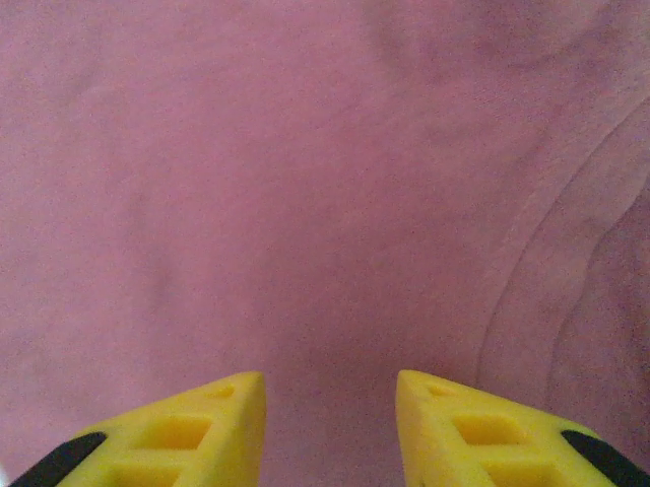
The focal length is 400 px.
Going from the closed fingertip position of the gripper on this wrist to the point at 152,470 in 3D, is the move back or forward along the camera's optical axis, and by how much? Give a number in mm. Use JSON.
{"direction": "back", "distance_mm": 36}

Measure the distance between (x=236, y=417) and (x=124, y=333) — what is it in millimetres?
70

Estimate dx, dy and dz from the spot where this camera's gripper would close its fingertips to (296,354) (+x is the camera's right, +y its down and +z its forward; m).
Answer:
(-0.010, -0.003, 0.018)

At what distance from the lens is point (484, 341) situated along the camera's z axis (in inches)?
3.99

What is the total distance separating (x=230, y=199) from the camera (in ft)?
0.374

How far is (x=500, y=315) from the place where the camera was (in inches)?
3.96

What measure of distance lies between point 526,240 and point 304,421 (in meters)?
0.077

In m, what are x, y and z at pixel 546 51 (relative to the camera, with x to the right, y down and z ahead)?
(0.054, -0.047, 0.097)

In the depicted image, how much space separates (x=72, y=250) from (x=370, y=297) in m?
0.095

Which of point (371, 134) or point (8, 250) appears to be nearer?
point (371, 134)

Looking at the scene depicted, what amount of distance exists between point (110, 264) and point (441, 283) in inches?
3.89

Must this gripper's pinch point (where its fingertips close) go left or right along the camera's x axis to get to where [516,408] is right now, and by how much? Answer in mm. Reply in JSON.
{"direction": "right", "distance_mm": 33}

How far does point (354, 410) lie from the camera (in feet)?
0.354

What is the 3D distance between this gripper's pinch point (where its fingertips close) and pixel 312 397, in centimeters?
2.0

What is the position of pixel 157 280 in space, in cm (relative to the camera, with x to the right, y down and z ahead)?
(-5.1, 1.2, 11.9)

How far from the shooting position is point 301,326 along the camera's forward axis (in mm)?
111

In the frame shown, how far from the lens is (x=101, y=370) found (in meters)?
0.123

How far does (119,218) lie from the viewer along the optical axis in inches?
4.77

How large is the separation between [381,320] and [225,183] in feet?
0.191

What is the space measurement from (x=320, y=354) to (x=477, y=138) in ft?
0.232

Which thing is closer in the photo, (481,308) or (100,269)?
(481,308)

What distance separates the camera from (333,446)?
0.109m

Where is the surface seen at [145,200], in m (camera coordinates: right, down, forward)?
(-0.055, -0.012, 0.119)

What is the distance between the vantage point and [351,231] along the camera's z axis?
107mm
